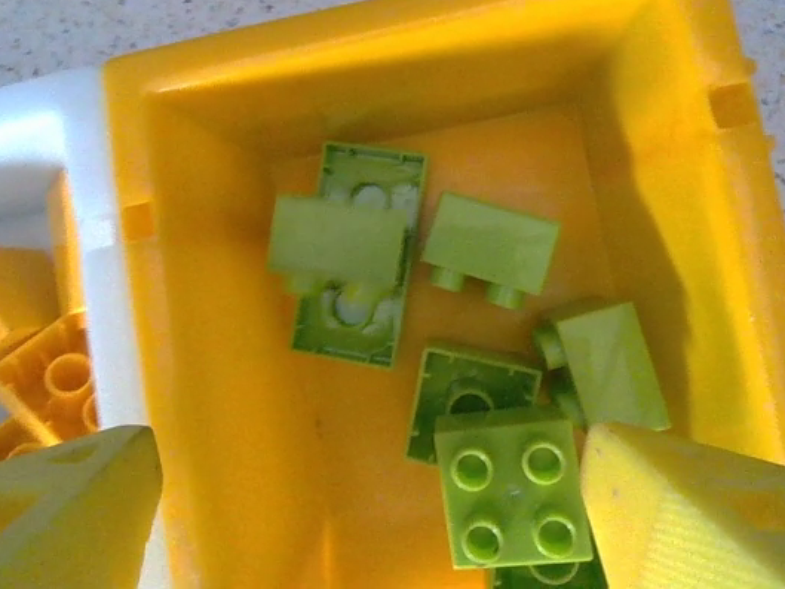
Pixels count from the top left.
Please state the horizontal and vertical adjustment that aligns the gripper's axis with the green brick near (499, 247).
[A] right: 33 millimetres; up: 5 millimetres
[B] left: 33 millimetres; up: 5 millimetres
[A] right: 33 millimetres; up: 5 millimetres
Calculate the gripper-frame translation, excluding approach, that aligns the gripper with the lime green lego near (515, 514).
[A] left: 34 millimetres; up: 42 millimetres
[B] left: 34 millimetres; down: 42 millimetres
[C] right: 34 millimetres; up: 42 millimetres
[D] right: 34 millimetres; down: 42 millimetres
[D] right: 34 millimetres; down: 42 millimetres
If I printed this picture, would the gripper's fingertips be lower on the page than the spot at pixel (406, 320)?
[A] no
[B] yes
[B] yes
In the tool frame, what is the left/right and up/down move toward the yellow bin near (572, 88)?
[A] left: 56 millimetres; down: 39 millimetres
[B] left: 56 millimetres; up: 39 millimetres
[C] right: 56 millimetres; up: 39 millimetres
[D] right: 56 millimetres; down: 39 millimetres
[C] right: 56 millimetres; up: 39 millimetres
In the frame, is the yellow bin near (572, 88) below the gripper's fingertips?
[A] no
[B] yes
[A] no
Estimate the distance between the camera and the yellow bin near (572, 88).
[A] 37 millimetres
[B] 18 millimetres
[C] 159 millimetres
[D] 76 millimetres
[C] 159 millimetres
